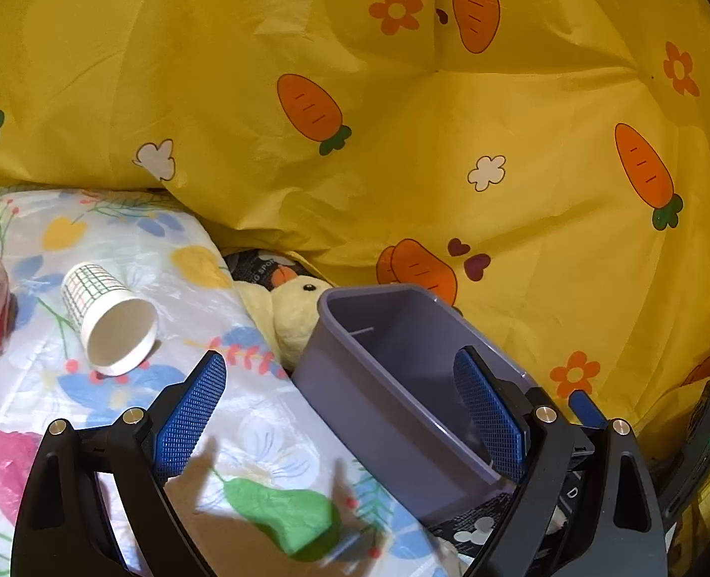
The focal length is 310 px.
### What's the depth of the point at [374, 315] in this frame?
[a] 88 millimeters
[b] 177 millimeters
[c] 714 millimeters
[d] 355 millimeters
[d]

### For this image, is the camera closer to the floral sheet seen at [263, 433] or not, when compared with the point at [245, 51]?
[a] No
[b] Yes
[b]

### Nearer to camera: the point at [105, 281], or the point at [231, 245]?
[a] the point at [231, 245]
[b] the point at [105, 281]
[b]

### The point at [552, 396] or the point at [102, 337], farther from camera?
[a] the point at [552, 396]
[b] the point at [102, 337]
[a]

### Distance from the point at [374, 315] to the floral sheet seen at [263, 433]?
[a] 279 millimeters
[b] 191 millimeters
[b]

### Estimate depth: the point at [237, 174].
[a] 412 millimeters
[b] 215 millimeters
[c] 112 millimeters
[a]

